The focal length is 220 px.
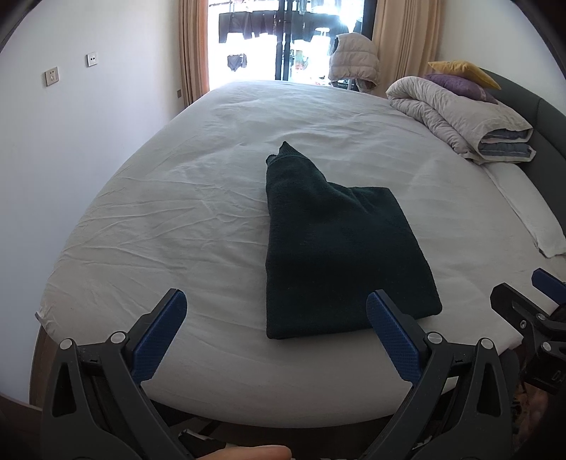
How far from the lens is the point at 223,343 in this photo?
230 mm

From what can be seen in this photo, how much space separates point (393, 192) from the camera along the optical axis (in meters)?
0.47

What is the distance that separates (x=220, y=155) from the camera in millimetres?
520

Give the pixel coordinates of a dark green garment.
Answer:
(339, 247)

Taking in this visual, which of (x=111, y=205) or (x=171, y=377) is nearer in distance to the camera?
(x=171, y=377)

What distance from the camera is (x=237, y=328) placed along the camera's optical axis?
9.63 inches

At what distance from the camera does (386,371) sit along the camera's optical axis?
0.21 m

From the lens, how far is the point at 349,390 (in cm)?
19.5

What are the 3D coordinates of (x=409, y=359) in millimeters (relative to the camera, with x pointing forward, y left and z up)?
(66, -52, -52)

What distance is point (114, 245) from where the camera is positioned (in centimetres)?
30.8

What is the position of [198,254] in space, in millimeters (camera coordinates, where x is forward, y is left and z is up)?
(318, 122, -37)

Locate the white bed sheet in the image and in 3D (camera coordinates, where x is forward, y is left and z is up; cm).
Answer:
(176, 219), at (36.4, 18.1, 1.8)

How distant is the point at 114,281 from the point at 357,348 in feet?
1.16

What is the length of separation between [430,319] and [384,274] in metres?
0.12

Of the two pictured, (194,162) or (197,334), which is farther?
(194,162)

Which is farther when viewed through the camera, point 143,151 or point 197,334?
point 143,151

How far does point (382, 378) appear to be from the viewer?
0.20 m

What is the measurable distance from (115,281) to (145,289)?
0.06 metres

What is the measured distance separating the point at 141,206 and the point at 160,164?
0.529 feet
